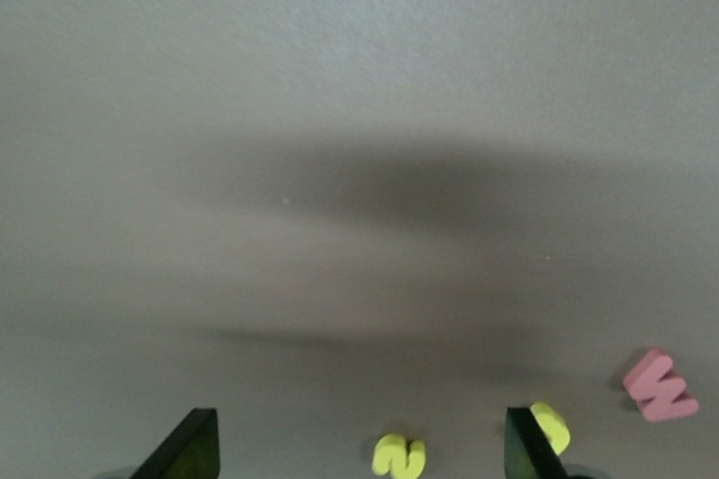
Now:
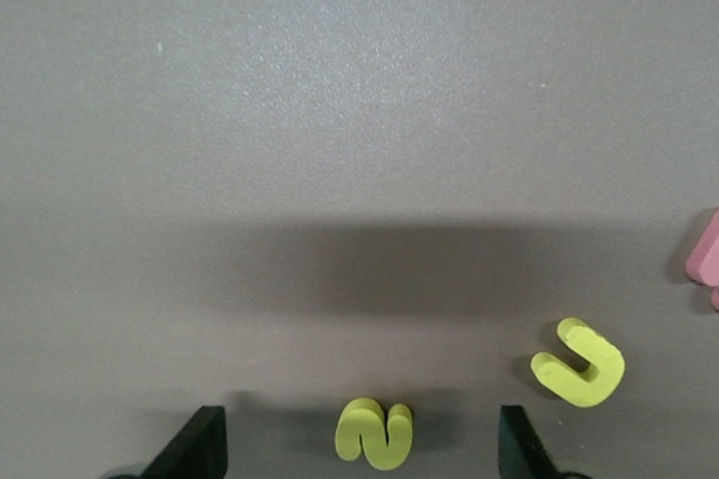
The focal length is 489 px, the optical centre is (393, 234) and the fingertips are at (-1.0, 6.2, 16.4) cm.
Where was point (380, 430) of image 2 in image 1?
[403, 458]
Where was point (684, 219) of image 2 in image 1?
[627, 353]
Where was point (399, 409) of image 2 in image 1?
[417, 445]
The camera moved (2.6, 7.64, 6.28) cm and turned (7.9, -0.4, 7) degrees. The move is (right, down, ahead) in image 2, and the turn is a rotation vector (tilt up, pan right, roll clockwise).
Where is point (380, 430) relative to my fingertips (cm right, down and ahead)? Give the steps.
Same point in image 1: (403, 458)
Lens distortion: small
Without the rotation = (403, 458) rotated by (-7.9, 0.4, -7) degrees = (441, 542)
Disparity in y = 542 - 430 = 112 px
Pixels from centre = 542 - 234 = 308 px
Depth = (focal length * move down - pixels from centre * move ahead) / disparity = (489 * 7.64 - 308 * 6.28) / 112 = (3735.96 - 1934.24) / 112 = 1801.72 / 112 = 16.1 cm
Right of the camera = (x - centre x) * depth / focal length = (380 - 393) * 16.1 / 489 = -0.4 cm
Down from the camera = (y - centre y) * depth / focal length = (430 - 234) * 16.1 / 489 = 6.5 cm
From the fingertips = (right, down, depth) - fingertips = (-0.4, 6.5, 16.1) - (-1.0, 6.2, 16.4) = (0.6, 0.3, -0.3) cm
Would closing now pinch that exact spot? yes
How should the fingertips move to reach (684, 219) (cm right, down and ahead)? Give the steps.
Same point in image 1: (627, 353)
Lens distortion: small
Without the rotation = (627, 353) rotated by (-7.9, 0.4, -7) degrees = (658, 396)
Disparity in y = 396 - 219 = 177 px
Pixels from centre = 396 - 234 = 162 px
Depth = (focal length * move down - pixels from centre * move ahead) / disparity = (489 * 7.64 - 162 * 6.28) / 177 = (3735.96 - 1017.36) / 177 = 2718.6 / 177 = 15.4 cm
Right of the camera = (x - centre x) * depth / focal length = (684 - 393) * 15.4 / 489 = 9.2 cm
Down from the camera = (y - centre y) * depth / focal length = (219 - 234) * 15.4 / 489 = -0.5 cm
From the fingertips = (right, down, depth) - fingertips = (9.2, -0.5, 15.4) - (-1.0, 6.2, 16.4) = (10.2, -6.7, -1.0) cm
Would closing now pinch that exact spot? no
